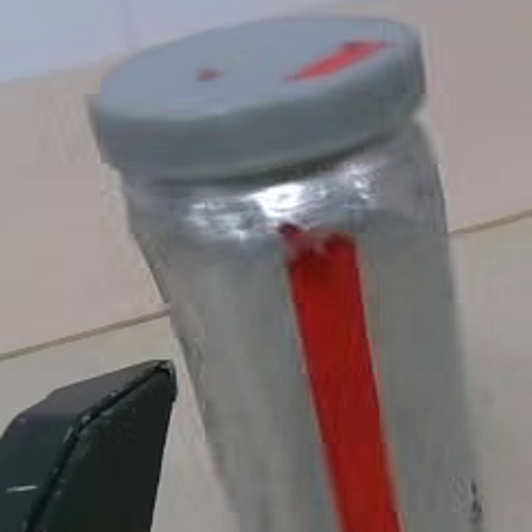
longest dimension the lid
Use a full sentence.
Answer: Measured along its longest side, the lid is about 4.4 cm.
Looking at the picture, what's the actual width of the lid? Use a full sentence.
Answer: In reality, the lid is 1.8 cm wide.
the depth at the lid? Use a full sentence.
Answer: The lid has a depth from the camera of 10.5 cm.
